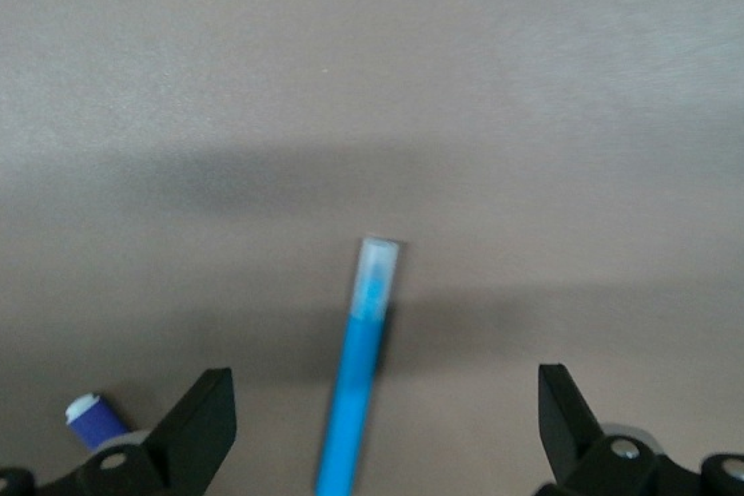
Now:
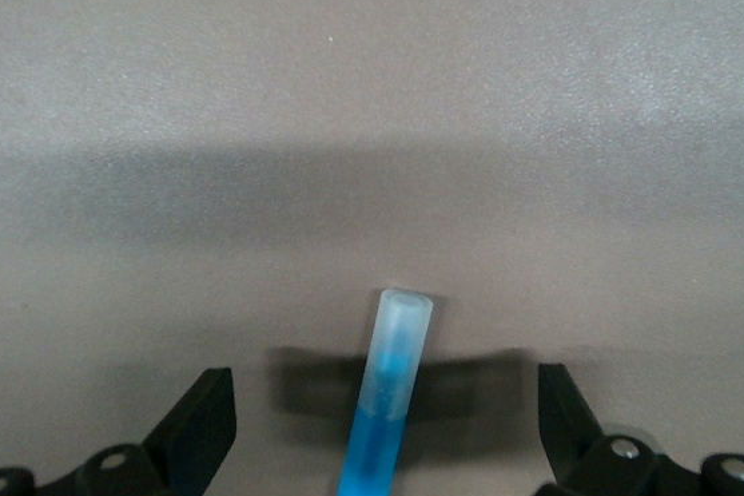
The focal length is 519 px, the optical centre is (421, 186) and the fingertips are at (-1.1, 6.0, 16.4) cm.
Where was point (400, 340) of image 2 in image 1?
[377, 270]
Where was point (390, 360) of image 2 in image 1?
[369, 285]
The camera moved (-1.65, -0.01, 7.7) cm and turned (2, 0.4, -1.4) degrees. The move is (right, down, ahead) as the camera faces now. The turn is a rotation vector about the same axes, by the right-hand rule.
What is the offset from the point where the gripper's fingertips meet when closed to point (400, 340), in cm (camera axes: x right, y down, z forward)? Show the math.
Same point in image 1: (377, 270)
Lens distortion: small
Corrected for the turn = (377, 270) rotated by (-2, -0.4, 1.4) degrees = (371, 288)
Shift in y = 288 - 340 = -52 px
Pixels from centre = 288 - 186 = 102 px
Depth = (focal length · move down - pixels from centre · move ahead) / shift = (519 · (-0.01) - 102 · 7.7) / (-52) = (-5.19 - 785.4) / (-52) = -790.59 / (-52) = 15.2 cm
Right of the camera = (x - centre x) · depth / focal length = (400 - 421) · 15.2 / 519 = -0.6 cm
Down from the camera = (y - centre y) · depth / focal length = (340 - 186) · 15.2 / 519 = 4.5 cm
Offset = (right, down, depth) - fingertips = (-0.6, 4.5, 15.2) - (-1.1, 6.0, 16.4) = (0.5, -1.5, -1.2) cm
Between the fingers? maybe
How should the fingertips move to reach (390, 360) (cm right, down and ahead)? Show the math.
Same point in image 1: (369, 285)
Lens distortion: small
Corrected for the turn = (369, 285) rotated by (-2, -0.4, 1.4) degrees = (362, 303)
Shift in y = 303 - 360 = -57 px
Pixels from centre = 303 - 186 = 117 px
Depth = (focal length · move down - pixels from centre · move ahead) / shift = (519 · (-0.01) - 117 · 7.7) / (-57) = (-5.19 - 900.9) / (-57) = -906.09 / (-57) = 15.9 cm
Right of the camera = (x - centre x) · depth / focal length = (390 - 421) · 15.9 / 519 = -0.9 cm
Down from the camera = (y - centre y) · depth / focal length = (360 - 186) · 15.9 / 519 = 5.3 cm
Offset = (right, down, depth) - fingertips = (-0.9, 5.3, 15.9) - (-1.1, 6.0, 16.4) = (0.2, -0.7, -0.5) cm
Between the fingers? yes
